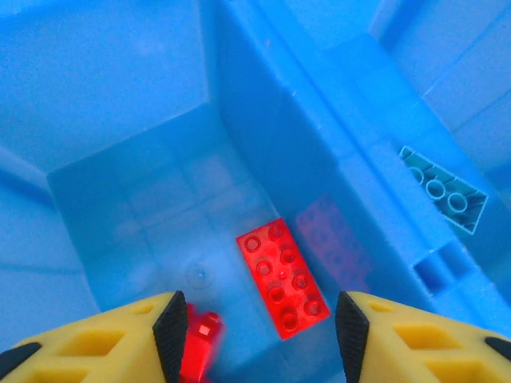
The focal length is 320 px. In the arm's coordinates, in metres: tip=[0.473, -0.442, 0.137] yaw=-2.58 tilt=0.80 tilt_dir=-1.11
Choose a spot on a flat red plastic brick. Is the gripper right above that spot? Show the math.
Flat red plastic brick: pixel (281, 276)
Going straight down, the gripper lands at: (244, 305)
Offset right in the picture ~ 0.021 m
Offset up in the picture ~ 0.016 m
Picture right, in the arm's axes = (cos(yaw), sin(yaw)) = (cos(-2.58), sin(-2.58)) = (-0.846, -0.533)
Picture up, in the arm's axes = (-sin(yaw), cos(yaw)) = (0.533, -0.846)
Move = offset right * picture right + offset up * picture up = 0.021 * (-0.846, -0.533) + 0.016 * (0.533, -0.846) = (-0.009, -0.025) m
Goal = tip + move = (0.473, -0.442) + (-0.009, -0.025) = (0.464, -0.467) m
Length of the move = sqrt((-0.009)**2 + (-0.025)**2) = 0.027 m
Lined up (within 0.02 m)? 0.027 >= 0.02, so no
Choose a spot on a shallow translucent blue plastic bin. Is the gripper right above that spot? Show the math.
Shallow translucent blue plastic bin: pixel (120, 80)
Going straight down, the gripper lands at: (244, 305)
Offset right in the picture ~ -0.072 m
Offset up in the picture ~ 0.119 m
Picture right, in the arm's axes = (cos(yaw), sin(yaw)) = (cos(-2.58), sin(-2.58)) = (-0.846, -0.533)
Picture up, in the arm's axes = (-sin(yaw), cos(yaw)) = (0.533, -0.846)
Move = offset right * picture right + offset up * picture up = -0.072 * (-0.846, -0.533) + 0.119 * (0.533, -0.846) = (0.124, -0.062) m
Goal = tip + move = (0.473, -0.442) + (0.124, -0.062) = (0.597, -0.504) m
Length of the move = sqrt(0.124**2 + (-0.062)**2) = 0.139 m
Lined up (within 0.02 m)? 0.139 >= 0.02, so no
